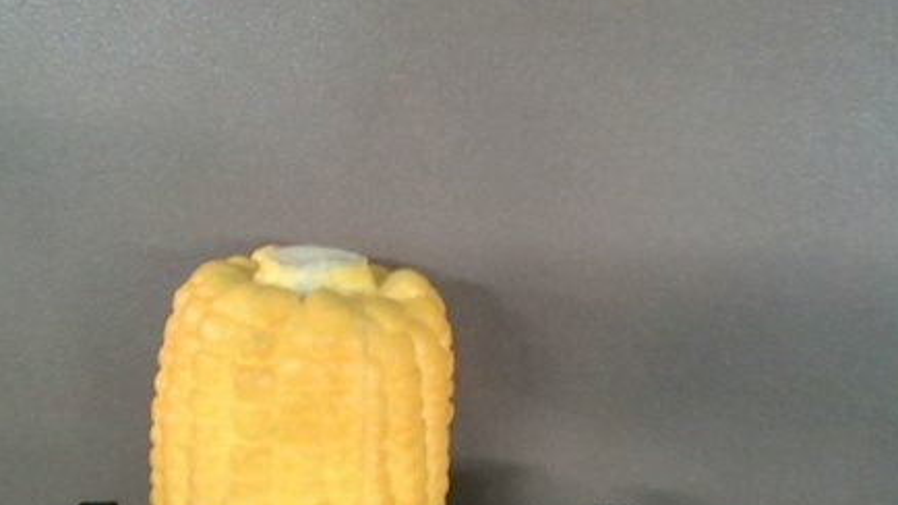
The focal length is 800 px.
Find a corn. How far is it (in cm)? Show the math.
Location: (303, 385)
Edge pixels: (152, 485), (446, 492)
Apparent size = √((446 - 152)² + (492 - 485)²) = 294 px
Actual size ≈ 4.8 cm
Distance = focal length · actual size / apparent size = 800 · 4.8 / 294 = 13.1 cm
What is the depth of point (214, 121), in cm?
16.0
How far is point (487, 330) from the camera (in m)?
0.16
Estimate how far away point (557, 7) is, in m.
0.15
